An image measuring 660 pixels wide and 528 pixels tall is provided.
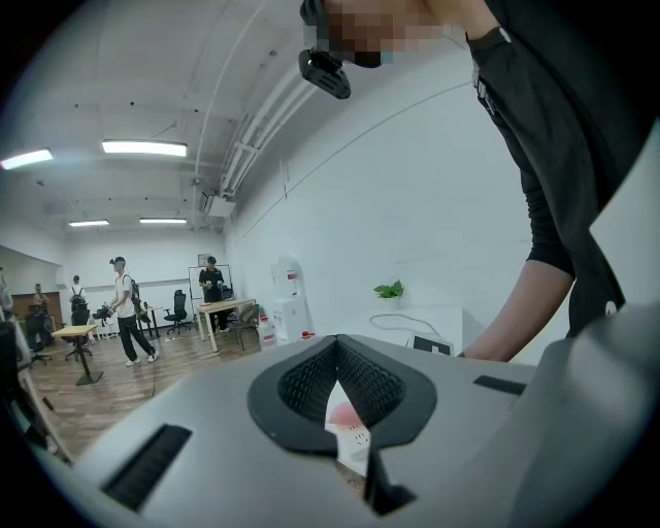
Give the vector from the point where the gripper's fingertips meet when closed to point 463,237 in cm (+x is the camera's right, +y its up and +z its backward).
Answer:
(75.4, 19.7, -64.2)

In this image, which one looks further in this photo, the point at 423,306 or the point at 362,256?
the point at 362,256

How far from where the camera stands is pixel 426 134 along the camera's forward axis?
2.657ft

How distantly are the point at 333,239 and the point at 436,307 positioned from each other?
99.0 centimetres

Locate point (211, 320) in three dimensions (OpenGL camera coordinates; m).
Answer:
(-2.705, -1.300, -2.874)

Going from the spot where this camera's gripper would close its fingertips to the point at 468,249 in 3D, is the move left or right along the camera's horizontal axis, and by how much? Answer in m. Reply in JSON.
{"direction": "right", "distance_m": 0.777}

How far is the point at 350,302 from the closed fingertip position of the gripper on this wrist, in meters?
1.27

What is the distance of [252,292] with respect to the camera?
2995mm

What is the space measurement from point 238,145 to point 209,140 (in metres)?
1.26

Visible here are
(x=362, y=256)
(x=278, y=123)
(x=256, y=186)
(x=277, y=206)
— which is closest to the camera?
(x=362, y=256)

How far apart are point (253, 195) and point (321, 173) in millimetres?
1976

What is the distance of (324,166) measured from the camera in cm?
146.3

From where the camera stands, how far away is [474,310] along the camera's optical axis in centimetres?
71.0

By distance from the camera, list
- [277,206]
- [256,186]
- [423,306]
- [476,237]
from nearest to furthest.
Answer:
[476,237], [423,306], [277,206], [256,186]

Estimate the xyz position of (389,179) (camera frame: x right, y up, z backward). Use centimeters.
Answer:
(41.4, 60.6, -103.5)

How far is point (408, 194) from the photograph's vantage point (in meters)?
0.95

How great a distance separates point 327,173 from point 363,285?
1127mm

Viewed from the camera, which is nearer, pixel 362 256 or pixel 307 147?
pixel 362 256

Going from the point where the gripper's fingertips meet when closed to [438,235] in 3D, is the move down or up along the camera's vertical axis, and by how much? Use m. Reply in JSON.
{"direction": "up", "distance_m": 0.218}

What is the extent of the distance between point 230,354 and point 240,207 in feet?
10.27

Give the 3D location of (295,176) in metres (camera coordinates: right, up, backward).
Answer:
(-0.471, 1.079, -1.800)

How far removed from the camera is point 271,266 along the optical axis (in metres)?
1.71

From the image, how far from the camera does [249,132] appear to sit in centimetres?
139.2

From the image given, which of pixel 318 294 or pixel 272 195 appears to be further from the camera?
pixel 272 195

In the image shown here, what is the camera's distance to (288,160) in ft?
6.27

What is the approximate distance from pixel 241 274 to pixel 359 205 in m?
3.37

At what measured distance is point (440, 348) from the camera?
0.17 metres
